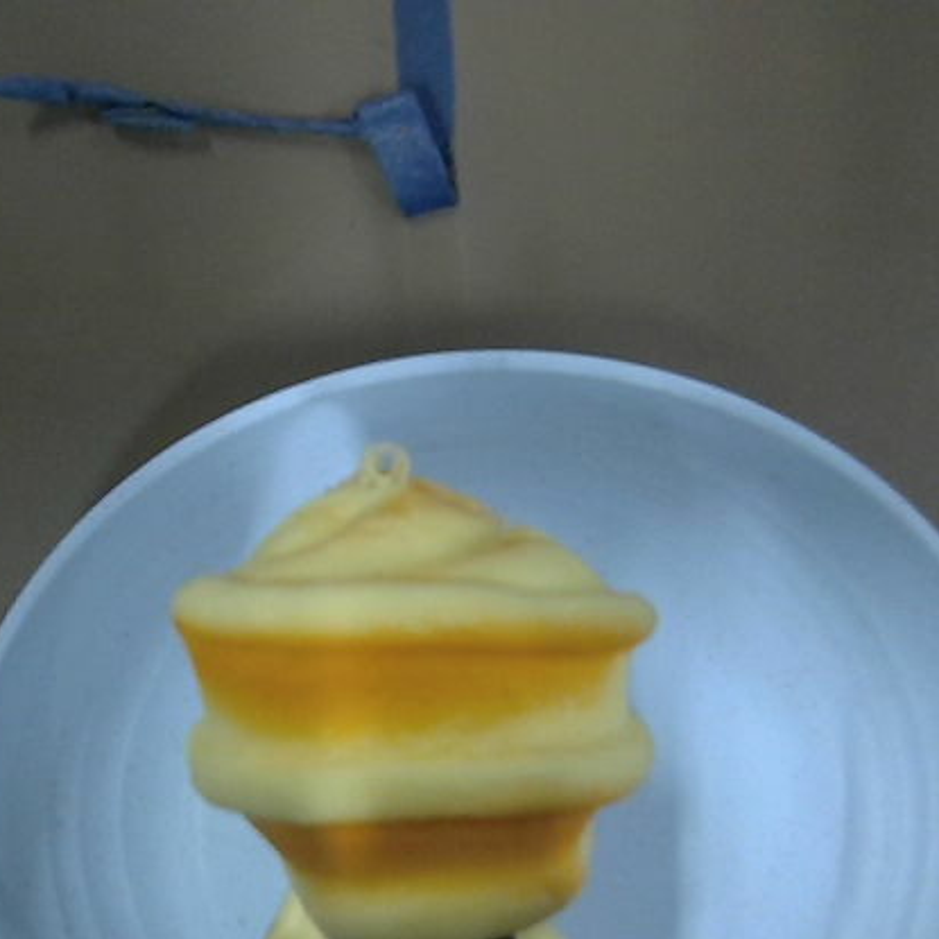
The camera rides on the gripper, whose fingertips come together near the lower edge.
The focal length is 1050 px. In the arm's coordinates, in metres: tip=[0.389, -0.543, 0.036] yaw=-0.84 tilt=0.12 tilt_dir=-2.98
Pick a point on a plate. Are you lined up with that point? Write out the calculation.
Plate: pixel (829, 854)
Going straight down, the gripper lands at: (411, 803)
Gap right in the picture ≈ 0.080 m
Gap up in the picture ≈ -0.010 m
Picture right, in the arm's axes = (cos(yaw), sin(yaw)) = (cos(-0.84), sin(-0.84)) = (0.667, -0.745)
Picture up, in the arm's axes = (-sin(yaw), cos(yaw)) = (0.745, 0.667)
Move = gap right * picture right + gap up * picture up = 0.080 * (0.667, -0.745) + (-0.010) * (0.745, 0.667) = (0.046, -0.066) m
Goal = tip + move = (0.389, -0.543) + (0.046, -0.066) = (0.435, -0.609) m
Length of the move = sqrt(0.046^2 + (-0.066)^2) = 0.080 m
Lined up (within 0.02 m)? 0.080 >= 0.02, so no
